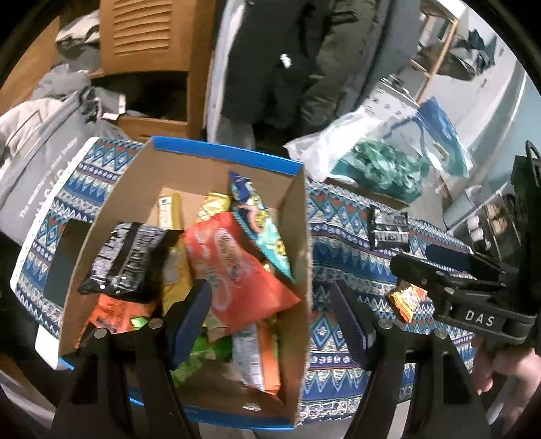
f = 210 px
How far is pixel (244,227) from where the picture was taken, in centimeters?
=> Its depth is about 17.4 cm.
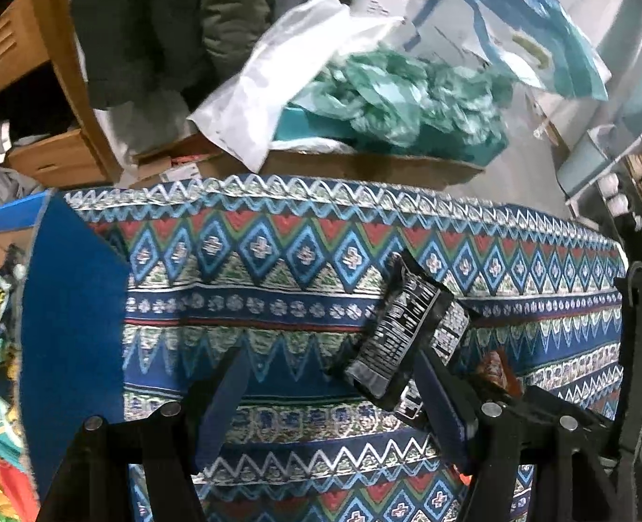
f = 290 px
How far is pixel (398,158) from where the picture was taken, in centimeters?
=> Its depth is about 36.1 cm.
